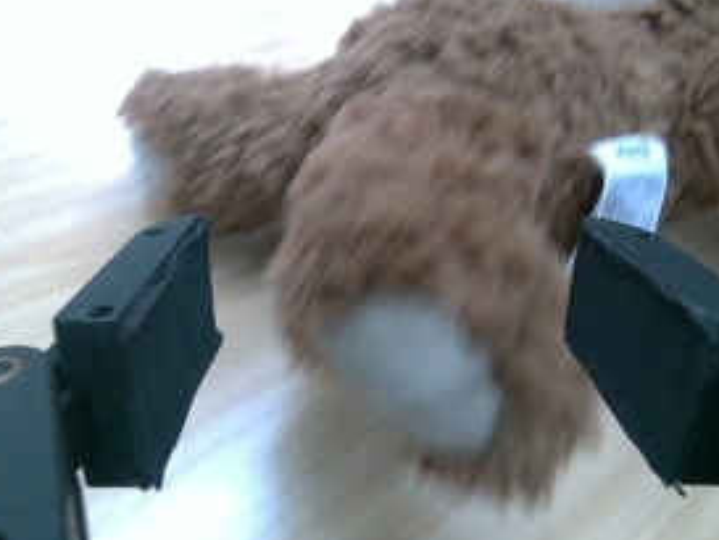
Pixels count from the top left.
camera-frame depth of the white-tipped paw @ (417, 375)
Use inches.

5.6 in.

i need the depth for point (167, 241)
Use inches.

3.8 in.

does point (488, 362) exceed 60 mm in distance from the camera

Yep.

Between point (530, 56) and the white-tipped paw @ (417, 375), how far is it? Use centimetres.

12.1 cm.

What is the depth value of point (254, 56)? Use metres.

0.351 m.

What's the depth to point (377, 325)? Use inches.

5.6 in.

